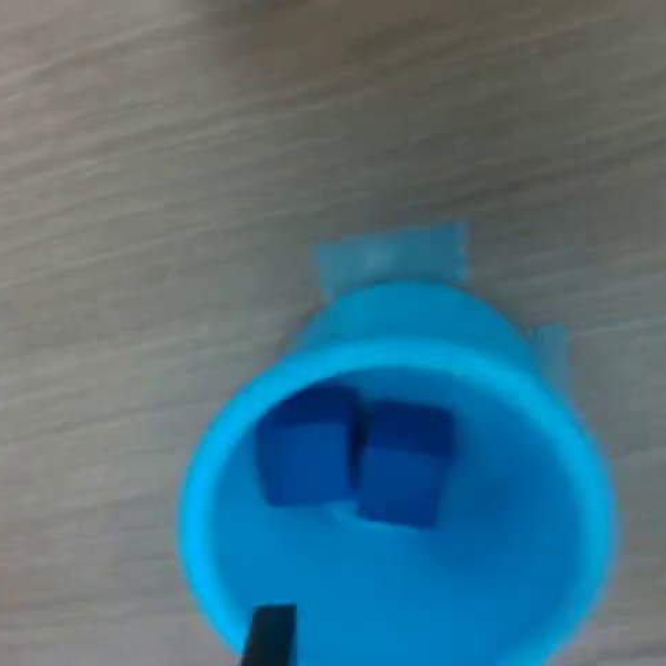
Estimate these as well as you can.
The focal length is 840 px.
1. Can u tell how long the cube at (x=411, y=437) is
About 4 cm, I think.
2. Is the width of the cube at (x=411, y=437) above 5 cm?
No.
